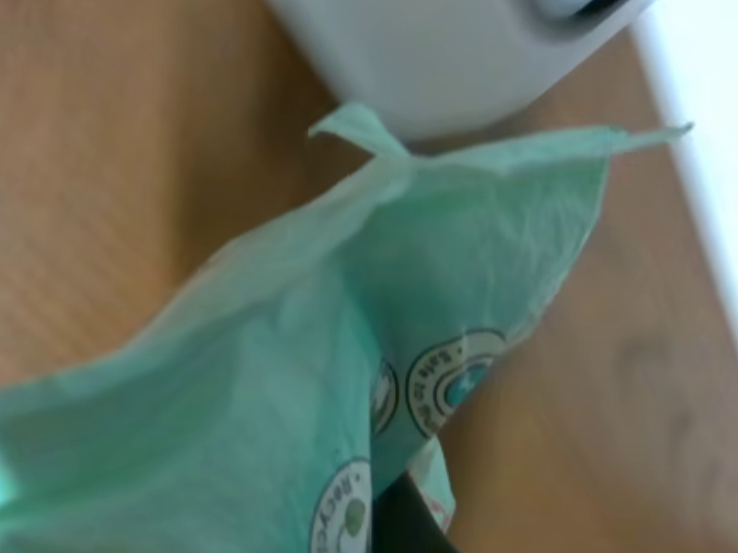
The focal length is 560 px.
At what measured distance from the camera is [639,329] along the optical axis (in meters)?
0.324

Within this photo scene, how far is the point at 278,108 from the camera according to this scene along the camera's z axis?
0.564 feet

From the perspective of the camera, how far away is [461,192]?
0.079 m

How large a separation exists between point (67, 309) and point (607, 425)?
29.2cm

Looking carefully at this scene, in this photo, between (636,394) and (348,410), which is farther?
(636,394)

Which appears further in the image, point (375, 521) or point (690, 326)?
point (690, 326)

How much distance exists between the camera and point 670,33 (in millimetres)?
257

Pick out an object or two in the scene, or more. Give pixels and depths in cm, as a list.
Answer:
- white scanner (447, 35): 20.4 cm

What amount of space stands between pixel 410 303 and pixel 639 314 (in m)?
0.277

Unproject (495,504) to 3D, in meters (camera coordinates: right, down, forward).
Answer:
(0.062, 0.113, 0.284)

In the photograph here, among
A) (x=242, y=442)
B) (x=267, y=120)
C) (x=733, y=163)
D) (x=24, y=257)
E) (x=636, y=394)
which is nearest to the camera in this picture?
(x=242, y=442)

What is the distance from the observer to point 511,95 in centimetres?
23.0

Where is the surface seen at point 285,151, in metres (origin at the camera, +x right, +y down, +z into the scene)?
(-0.027, -0.040, 0.176)

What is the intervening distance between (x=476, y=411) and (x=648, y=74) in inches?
6.98

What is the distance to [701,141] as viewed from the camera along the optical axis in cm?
28.7

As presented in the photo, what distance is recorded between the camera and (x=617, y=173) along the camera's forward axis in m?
0.279

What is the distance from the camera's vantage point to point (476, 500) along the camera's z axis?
0.274 meters
